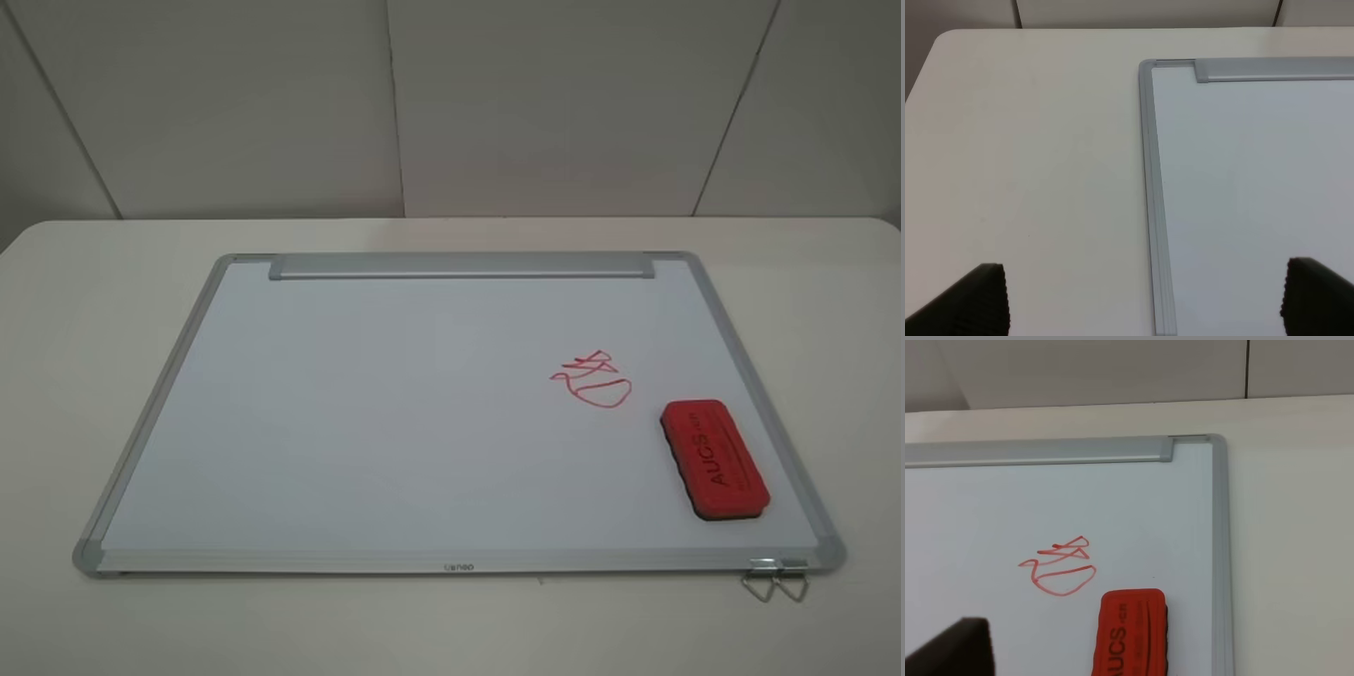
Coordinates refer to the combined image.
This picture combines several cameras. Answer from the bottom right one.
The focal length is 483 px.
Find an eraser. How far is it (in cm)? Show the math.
Pixel: (1126, 648)
Opposite edges: (1096, 646), (1167, 646)
Size in the image = 1167 − 1096 = 71 px
Real size ≈ 5.7 cm
Depth = focal length × real size / size in the image = 483 × 5.7 / 71 = 38.8 cm
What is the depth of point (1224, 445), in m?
0.596
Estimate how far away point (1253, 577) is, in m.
0.456
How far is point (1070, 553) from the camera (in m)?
0.496
